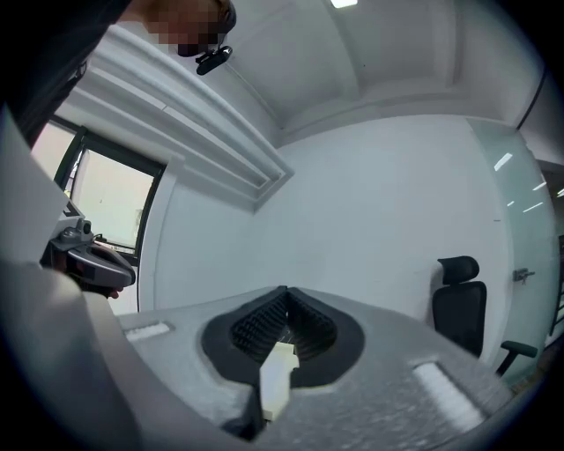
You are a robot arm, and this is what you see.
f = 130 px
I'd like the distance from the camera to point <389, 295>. 71.0 cm
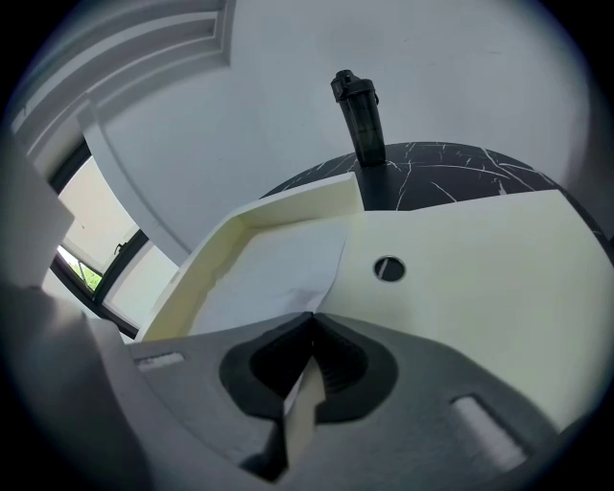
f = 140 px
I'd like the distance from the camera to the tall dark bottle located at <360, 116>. 23.9 cm
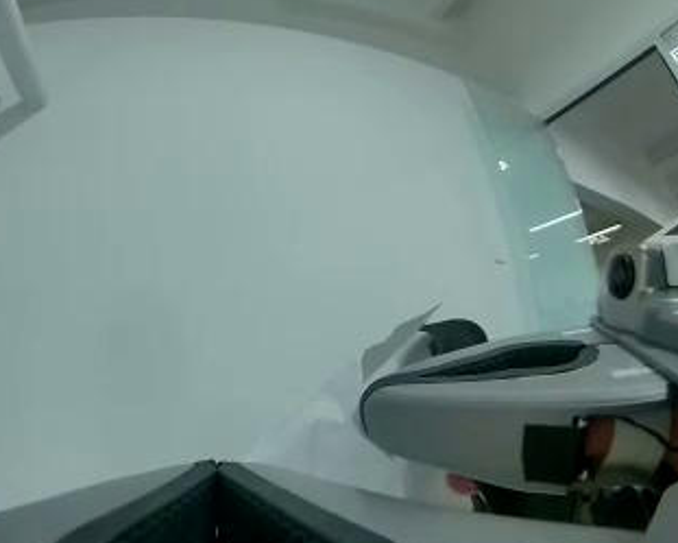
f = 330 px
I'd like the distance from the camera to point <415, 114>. 166.9 cm
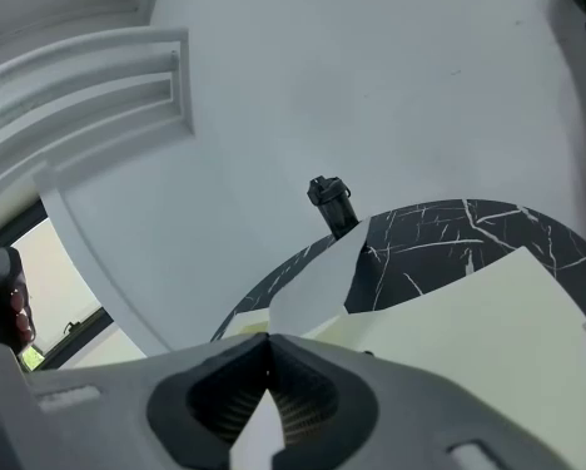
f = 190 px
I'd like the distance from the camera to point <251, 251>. 131.5 cm
